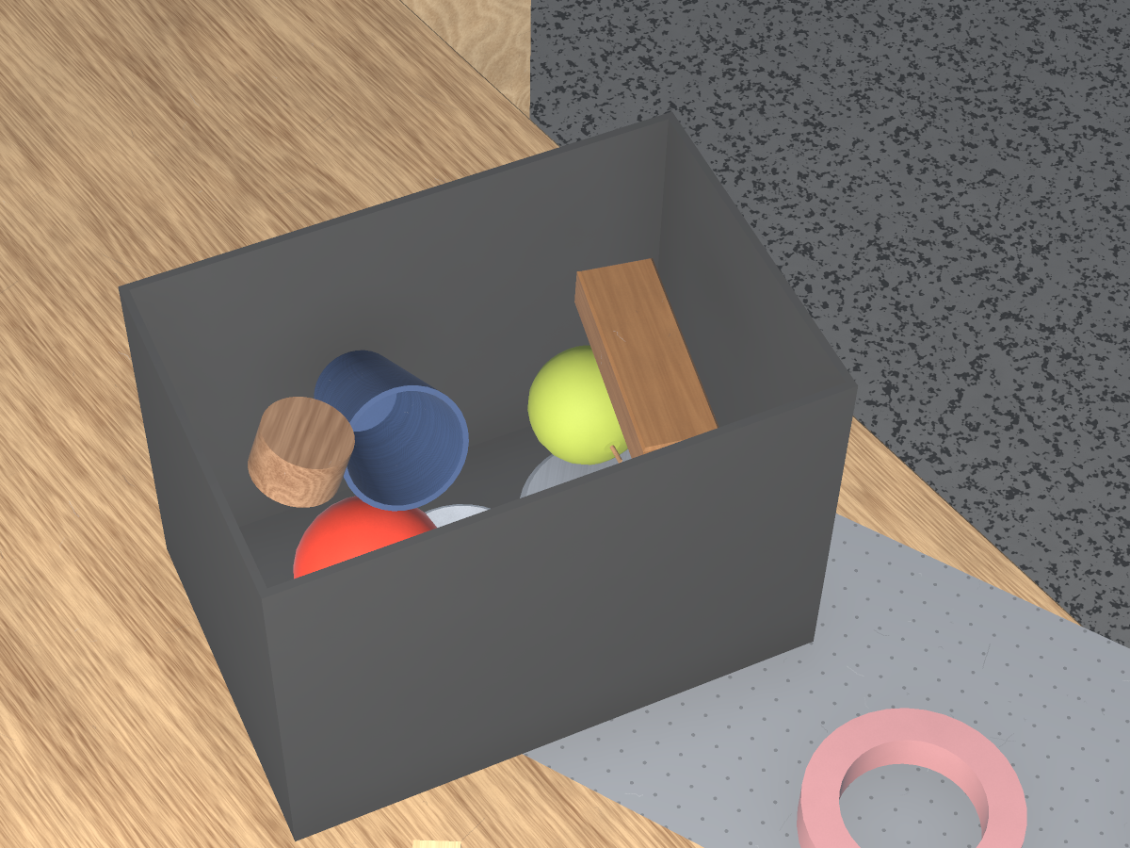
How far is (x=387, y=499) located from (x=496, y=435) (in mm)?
175

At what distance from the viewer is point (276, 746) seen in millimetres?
1217

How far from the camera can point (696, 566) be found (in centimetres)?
124.0

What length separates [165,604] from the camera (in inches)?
53.57

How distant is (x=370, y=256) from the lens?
1267mm

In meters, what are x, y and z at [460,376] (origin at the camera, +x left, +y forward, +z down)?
(0.058, 1.374, -0.026)

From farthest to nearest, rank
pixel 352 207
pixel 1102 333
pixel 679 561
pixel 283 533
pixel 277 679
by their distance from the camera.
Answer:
pixel 1102 333 > pixel 352 207 > pixel 283 533 > pixel 679 561 > pixel 277 679

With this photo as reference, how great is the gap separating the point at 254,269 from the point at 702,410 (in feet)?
0.763

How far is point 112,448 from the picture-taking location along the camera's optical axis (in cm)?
142.7

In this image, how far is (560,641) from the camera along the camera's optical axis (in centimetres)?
123.7

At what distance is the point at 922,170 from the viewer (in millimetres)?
2530

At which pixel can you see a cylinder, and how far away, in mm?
(300, 451), 1203 mm

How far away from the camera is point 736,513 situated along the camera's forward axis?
121.9 centimetres

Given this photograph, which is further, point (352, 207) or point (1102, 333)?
point (1102, 333)

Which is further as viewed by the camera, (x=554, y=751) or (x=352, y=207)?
(x=352, y=207)

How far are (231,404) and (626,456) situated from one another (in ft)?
0.691

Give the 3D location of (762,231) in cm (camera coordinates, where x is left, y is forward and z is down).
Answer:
(-19.6, 247.4, -19.1)

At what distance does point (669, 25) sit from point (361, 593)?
1.619 metres
